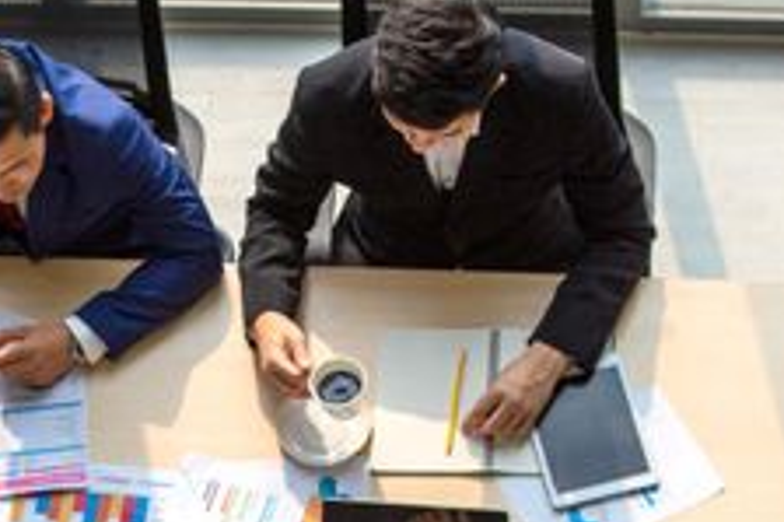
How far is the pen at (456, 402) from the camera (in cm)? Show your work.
Edge pixels: (463, 347), (449, 456)
Real size across the view ≈ 16.1 cm
Size in pixels = √((463 − 449)² + (456 − 347)²) = 110 px
Focal length ≈ 2010 px
Depth = focal length × real size ÷ size in pixels = 2010 × 16.1 ÷ 110 = 294.2 cm
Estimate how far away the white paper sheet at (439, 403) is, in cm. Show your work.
Edge pixels: (369, 455), (537, 456)
Real size across the view ≈ 24.5 cm
Size in pixels = √((537 − 369)² + (456 − 455)²) = 168 px
Depth = focal length × real size ÷ size in pixels = 2010 × 24.5 ÷ 168 = 293.1 cm
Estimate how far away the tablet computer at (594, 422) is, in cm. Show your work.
Edge pixels: (607, 355), (641, 491)
Real size across the view ≈ 19.9 cm
Size in pixels = √((641 − 607)² + (491 − 355)²) = 140 px
Depth = focal length × real size ÷ size in pixels = 2010 × 19.9 ÷ 140 = 285.7 cm
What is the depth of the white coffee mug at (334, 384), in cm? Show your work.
Edge pixels: (338, 356), (338, 418)
Real size across the view ≈ 9.0 cm
Size in pixels = 418 − 356 = 62 px
Depth = focal length × real size ÷ size in pixels = 2010 × 9.0 ÷ 62 = 291.8 cm
